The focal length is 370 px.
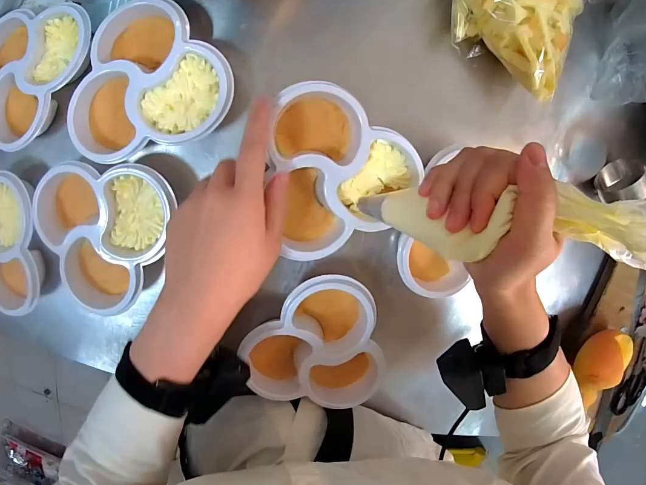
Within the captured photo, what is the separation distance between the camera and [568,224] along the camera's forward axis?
16.7 centimetres

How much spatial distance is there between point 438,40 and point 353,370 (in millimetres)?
368

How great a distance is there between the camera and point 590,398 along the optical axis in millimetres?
443

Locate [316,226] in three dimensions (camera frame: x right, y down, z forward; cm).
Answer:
(-0.6, -1.4, 33.0)

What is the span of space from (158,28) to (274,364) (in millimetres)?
345

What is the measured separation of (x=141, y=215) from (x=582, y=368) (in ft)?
1.823

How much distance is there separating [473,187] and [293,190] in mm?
163

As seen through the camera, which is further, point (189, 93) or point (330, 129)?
point (330, 129)

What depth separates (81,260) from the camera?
308 mm

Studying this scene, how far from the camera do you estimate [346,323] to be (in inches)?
14.13

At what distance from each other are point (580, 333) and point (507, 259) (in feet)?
1.225

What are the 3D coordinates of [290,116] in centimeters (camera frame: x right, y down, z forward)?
(-2.8, -10.7, 30.2)

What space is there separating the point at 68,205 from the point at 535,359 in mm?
428

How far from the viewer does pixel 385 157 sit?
311 mm

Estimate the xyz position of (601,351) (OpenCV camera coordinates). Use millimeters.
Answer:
(372, 136, 378)

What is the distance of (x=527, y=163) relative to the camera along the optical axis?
6.58 inches

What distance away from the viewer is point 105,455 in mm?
205

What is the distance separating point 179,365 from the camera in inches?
8.81

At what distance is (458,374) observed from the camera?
0.791ft
